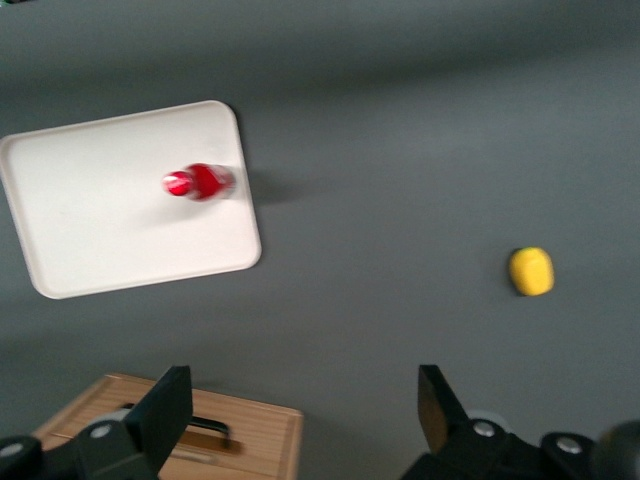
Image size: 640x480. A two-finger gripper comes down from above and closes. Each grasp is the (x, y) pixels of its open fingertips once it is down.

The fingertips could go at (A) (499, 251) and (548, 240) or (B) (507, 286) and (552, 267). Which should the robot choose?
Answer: B

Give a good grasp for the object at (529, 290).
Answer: [[502, 279], [553, 264]]

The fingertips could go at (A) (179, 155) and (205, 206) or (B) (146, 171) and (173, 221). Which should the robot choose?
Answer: A

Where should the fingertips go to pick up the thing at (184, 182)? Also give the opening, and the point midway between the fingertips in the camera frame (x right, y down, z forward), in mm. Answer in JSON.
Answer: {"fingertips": [[190, 153], [191, 215]], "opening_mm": 74, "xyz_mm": [-161, -67, 463]}

